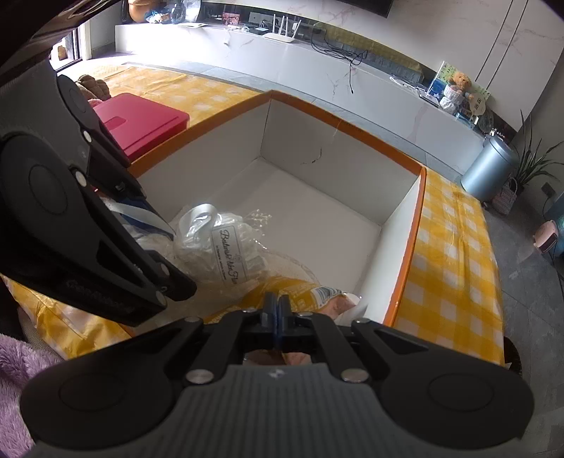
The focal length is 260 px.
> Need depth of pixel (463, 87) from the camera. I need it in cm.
Roughly 112.5 centimeters
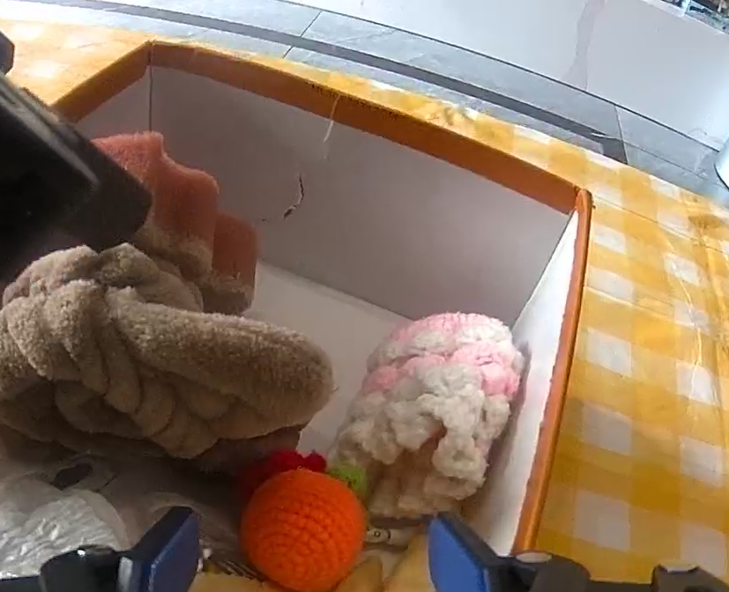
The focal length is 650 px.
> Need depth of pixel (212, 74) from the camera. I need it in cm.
Roughly 28.5 centimeters
